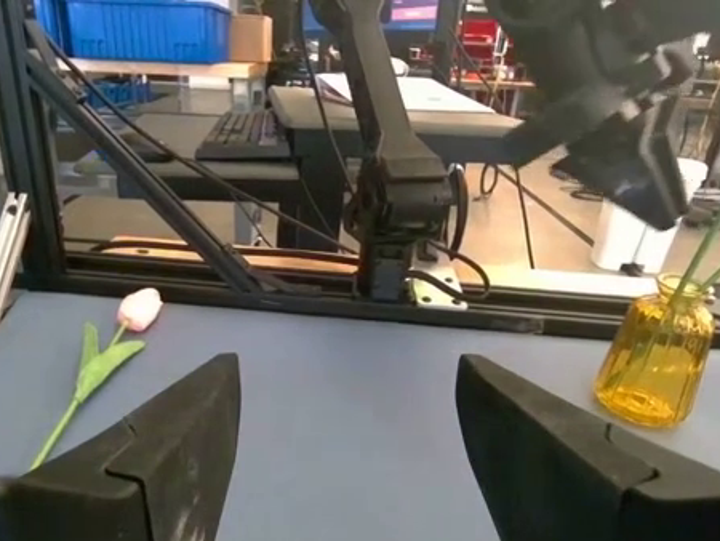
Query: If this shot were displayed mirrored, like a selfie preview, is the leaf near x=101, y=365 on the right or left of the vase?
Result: Right
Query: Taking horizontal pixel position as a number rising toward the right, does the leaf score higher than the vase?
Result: No
